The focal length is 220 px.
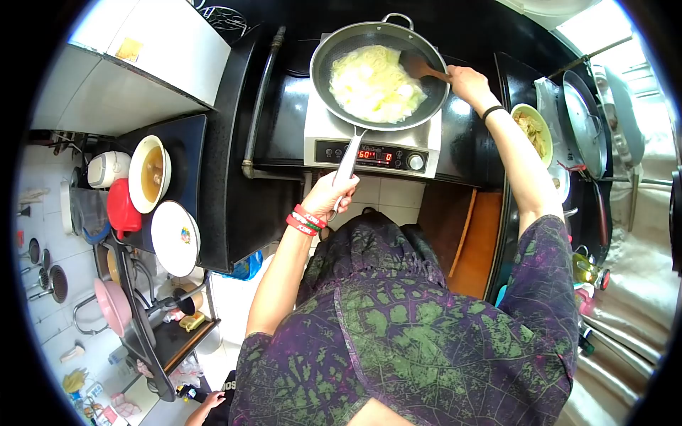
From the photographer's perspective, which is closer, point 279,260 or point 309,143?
point 279,260

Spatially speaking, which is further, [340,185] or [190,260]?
[190,260]

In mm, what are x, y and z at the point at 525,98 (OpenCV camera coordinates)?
(599, -424, 485)

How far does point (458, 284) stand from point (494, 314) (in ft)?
1.989

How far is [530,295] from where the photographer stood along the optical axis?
0.564ft

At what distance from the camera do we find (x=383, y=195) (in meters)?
1.333

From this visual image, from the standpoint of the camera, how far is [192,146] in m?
0.448

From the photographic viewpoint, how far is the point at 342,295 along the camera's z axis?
253 millimetres

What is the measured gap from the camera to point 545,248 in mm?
187

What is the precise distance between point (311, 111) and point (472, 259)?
687 mm

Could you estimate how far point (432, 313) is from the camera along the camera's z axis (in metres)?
0.205

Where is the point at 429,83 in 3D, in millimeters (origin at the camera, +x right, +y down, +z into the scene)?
(198, -355, 461)

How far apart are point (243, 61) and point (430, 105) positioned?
0.544 meters

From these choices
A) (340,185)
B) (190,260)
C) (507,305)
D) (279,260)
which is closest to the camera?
(507,305)

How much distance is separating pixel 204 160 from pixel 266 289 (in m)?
0.421

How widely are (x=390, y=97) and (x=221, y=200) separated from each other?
509mm

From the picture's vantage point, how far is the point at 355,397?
0.479ft

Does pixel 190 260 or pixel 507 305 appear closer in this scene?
pixel 507 305

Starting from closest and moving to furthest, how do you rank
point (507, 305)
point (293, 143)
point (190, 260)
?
1. point (507, 305)
2. point (190, 260)
3. point (293, 143)

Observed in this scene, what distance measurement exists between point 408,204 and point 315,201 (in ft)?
3.478

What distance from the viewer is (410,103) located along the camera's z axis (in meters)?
0.489

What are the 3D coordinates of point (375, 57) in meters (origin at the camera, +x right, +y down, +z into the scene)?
(0.062, -0.445, 0.472)

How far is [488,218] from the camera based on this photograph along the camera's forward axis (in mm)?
629
